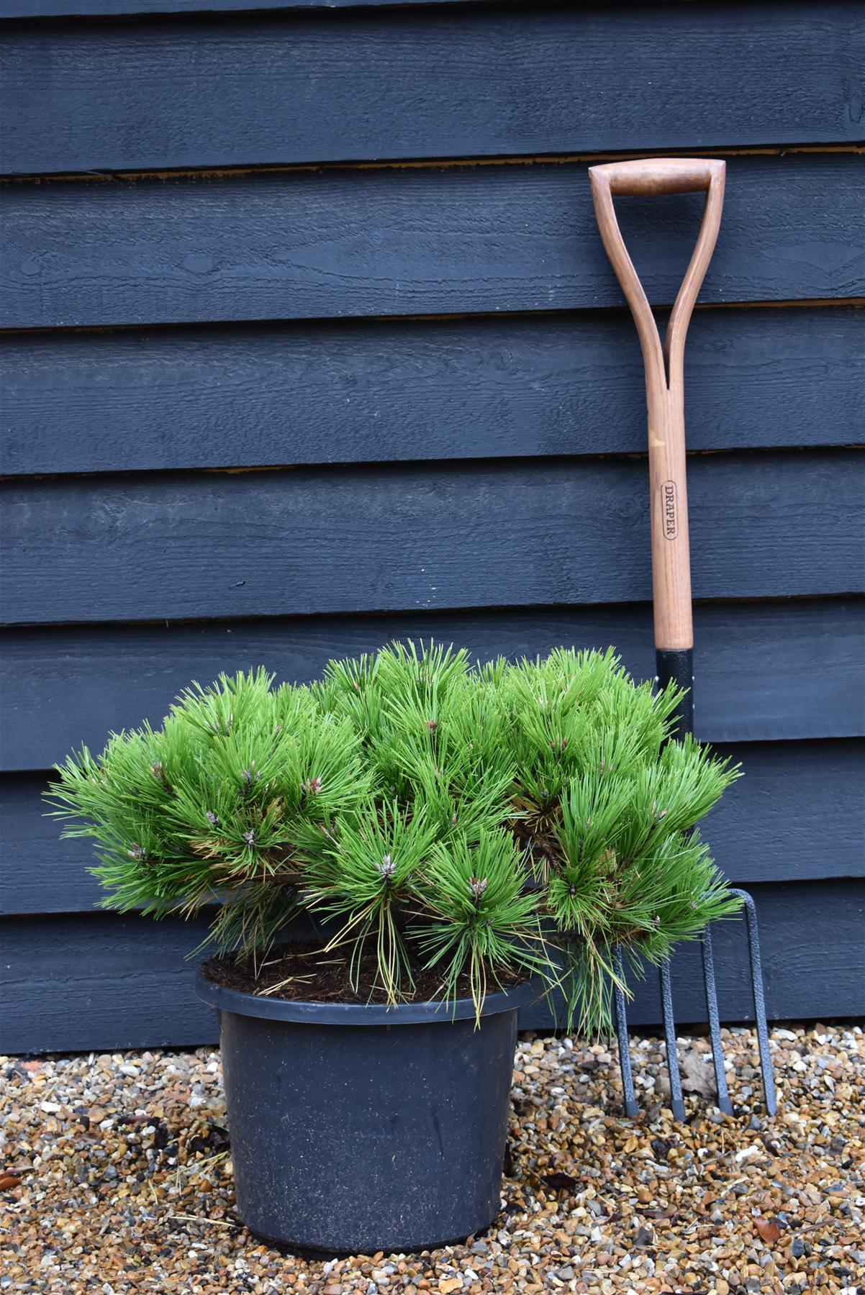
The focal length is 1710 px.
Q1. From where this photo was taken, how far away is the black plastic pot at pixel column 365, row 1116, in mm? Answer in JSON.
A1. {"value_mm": 1535}

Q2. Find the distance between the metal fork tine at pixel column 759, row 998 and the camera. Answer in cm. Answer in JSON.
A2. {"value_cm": 188.1}

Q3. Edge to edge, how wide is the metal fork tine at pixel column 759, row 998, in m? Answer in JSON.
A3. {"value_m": 0.012}

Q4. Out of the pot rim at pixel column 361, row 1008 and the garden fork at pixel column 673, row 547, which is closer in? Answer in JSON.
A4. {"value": "pot rim"}

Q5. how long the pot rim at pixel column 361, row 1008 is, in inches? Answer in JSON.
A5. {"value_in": 11.7}

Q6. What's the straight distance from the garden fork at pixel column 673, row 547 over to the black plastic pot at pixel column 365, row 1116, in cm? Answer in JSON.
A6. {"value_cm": 68.9}

